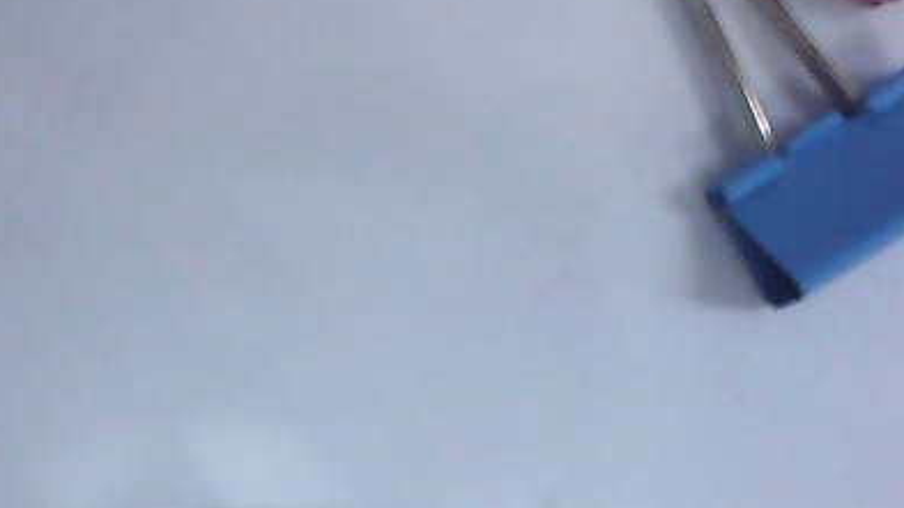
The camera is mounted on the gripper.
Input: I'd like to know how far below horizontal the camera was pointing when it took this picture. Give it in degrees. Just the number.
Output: 82
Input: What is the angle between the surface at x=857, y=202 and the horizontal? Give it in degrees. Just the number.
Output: 23
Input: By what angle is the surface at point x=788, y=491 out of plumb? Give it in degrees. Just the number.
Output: 90
